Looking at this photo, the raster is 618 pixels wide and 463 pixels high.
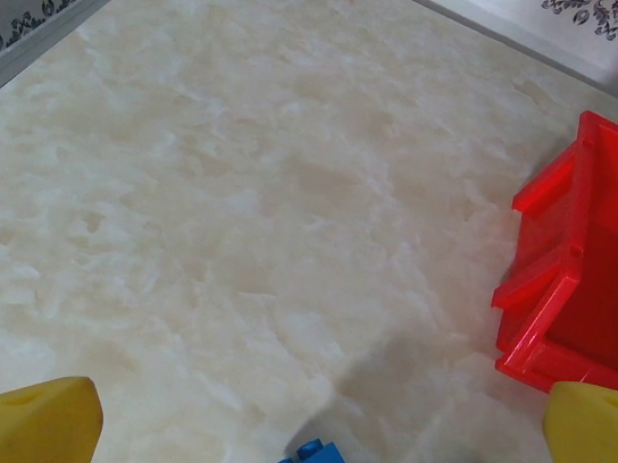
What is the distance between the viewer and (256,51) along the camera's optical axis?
37.4 cm

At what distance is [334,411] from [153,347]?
10.4 cm

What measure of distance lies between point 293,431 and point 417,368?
0.273ft

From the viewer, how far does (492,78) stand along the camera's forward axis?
42.7 cm

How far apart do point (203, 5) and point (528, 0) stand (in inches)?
12.68

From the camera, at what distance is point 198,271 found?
266 millimetres

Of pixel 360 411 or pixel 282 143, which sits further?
pixel 282 143

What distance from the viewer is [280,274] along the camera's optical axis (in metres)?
0.28

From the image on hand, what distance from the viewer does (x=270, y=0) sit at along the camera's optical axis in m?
0.41

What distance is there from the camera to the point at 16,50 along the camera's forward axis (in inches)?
14.85

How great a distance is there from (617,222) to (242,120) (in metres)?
0.30

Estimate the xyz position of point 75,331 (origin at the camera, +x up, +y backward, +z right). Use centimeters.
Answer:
(-5.3, -23.5, -12.3)

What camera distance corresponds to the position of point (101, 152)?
0.29 meters

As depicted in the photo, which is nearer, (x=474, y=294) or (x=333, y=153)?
(x=474, y=294)

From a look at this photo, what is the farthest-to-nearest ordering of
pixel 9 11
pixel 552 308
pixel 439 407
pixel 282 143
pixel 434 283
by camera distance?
pixel 9 11, pixel 282 143, pixel 434 283, pixel 439 407, pixel 552 308

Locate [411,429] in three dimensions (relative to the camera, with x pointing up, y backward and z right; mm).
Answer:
(-111, -246, 58)

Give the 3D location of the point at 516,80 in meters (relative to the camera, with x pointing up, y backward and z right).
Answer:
(0.149, -0.435, 0.204)

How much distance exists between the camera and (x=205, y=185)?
11.70 inches

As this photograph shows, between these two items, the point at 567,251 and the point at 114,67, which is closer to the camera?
the point at 567,251

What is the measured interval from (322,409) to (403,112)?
24.8 centimetres

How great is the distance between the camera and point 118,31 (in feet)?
1.15

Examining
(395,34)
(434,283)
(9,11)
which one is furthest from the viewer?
(395,34)

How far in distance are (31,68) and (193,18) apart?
132 mm
